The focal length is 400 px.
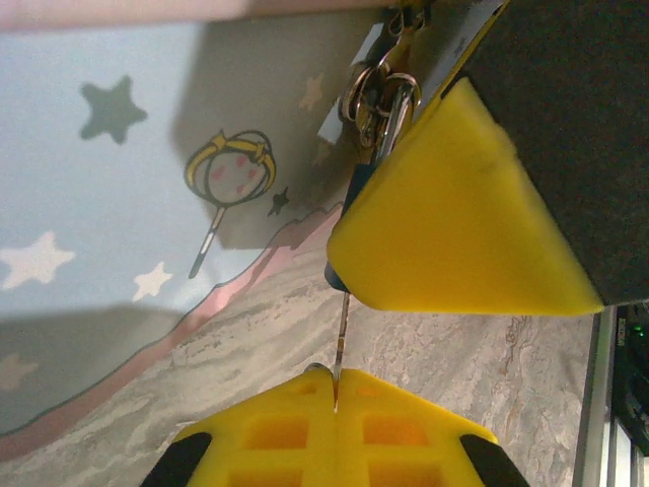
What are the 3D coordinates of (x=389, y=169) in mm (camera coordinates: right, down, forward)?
(10, -13, 67)

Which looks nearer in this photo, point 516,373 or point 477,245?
point 477,245

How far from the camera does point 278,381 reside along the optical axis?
14.8 cm

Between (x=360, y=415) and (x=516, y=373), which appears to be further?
(x=516, y=373)

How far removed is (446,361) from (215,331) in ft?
0.425

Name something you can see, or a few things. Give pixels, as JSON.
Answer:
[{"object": "pale blue tin", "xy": [91, 203]}, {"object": "teal padlock", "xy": [358, 181]}, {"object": "thin key", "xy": [343, 330]}]

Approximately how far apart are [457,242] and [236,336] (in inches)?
4.12

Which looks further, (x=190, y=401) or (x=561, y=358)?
(x=561, y=358)

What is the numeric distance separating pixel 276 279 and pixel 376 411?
0.327 feet

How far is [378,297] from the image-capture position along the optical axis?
8.0cm

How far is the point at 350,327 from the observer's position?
180 mm

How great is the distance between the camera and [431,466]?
58mm

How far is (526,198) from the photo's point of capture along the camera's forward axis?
5.3 centimetres

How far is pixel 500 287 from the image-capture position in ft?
0.201

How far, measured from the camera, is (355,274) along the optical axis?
8.1cm

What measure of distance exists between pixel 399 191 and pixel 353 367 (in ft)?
0.408

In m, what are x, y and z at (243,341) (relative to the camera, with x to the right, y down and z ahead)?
(-0.031, 0.036, 0.146)

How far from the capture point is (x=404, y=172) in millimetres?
63
